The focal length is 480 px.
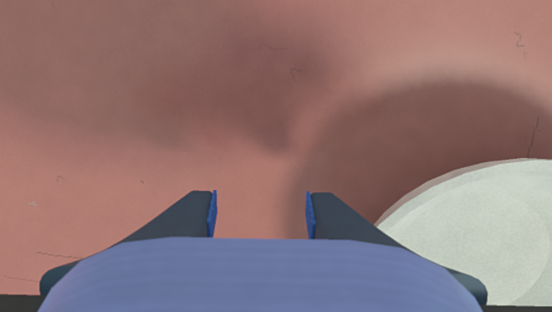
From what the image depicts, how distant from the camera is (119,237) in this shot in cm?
16.8

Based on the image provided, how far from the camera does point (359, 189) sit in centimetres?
16.2

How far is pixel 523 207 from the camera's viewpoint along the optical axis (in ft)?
0.53

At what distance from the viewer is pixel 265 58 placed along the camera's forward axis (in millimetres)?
143

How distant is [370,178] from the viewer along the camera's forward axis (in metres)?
0.16

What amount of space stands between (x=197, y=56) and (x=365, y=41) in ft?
0.16

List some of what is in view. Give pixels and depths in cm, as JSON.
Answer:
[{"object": "bowl", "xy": [511, 229], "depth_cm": 16.4}]

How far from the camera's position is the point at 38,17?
0.14 metres

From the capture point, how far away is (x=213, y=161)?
0.513 feet

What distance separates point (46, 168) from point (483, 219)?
146 millimetres

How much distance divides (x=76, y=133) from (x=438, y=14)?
11.6cm

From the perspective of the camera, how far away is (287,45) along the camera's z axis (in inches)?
5.56

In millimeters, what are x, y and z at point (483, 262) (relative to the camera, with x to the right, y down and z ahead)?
(70, 36, 169)

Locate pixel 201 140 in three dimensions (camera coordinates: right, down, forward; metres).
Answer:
(-0.024, -0.005, 0.153)
